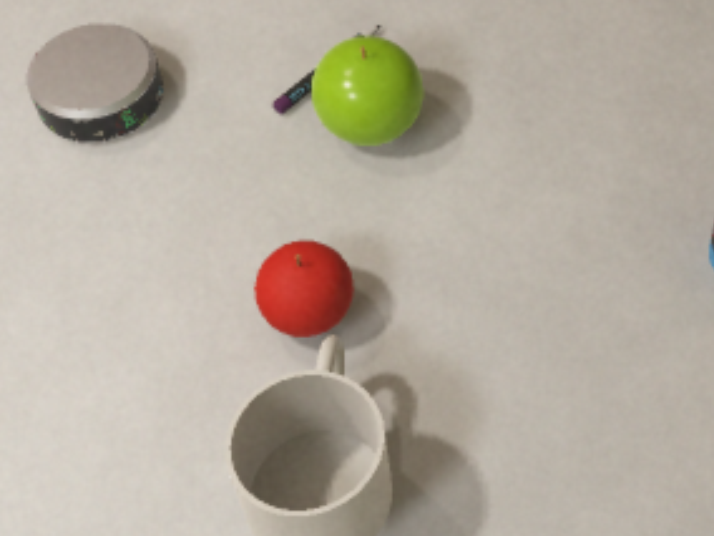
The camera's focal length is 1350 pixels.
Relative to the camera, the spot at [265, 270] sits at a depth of 844 mm.
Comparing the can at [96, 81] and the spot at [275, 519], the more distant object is the can at [96, 81].
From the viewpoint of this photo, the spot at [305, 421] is 820 mm away.
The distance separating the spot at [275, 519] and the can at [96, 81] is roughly 357 mm.
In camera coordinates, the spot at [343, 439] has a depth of 828 mm.
